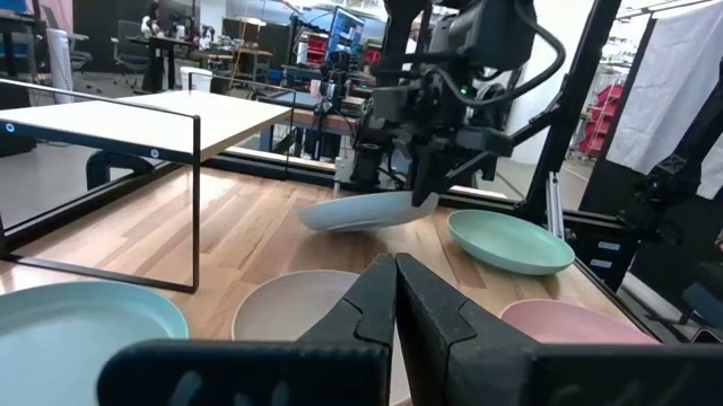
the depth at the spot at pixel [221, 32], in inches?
158
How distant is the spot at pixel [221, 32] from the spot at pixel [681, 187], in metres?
4.38
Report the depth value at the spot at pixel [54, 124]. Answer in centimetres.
33
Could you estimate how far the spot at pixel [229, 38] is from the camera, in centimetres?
402
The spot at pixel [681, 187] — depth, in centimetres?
75
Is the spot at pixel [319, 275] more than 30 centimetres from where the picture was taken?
Yes.
